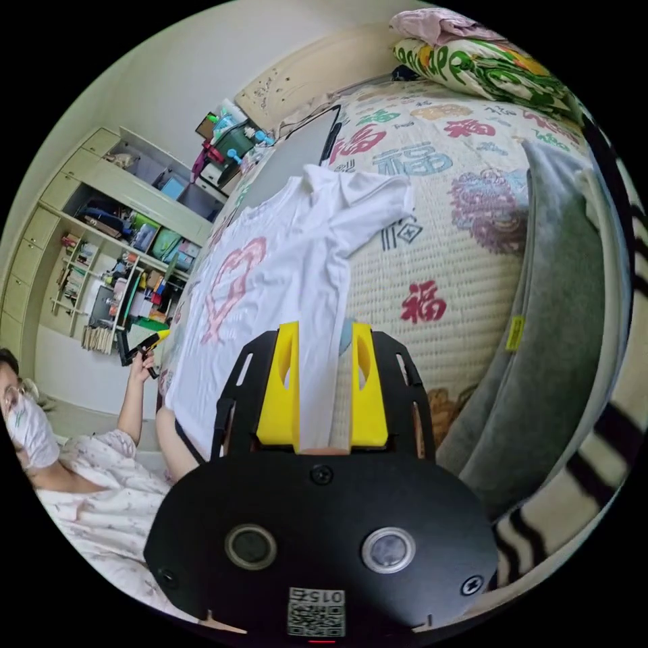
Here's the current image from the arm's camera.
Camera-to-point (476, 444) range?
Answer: 12.9 cm
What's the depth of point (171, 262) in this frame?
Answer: 230.4 cm
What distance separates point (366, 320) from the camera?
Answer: 29.2 cm
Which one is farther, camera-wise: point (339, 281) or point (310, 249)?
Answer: point (310, 249)
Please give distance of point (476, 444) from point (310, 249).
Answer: 43.0 cm
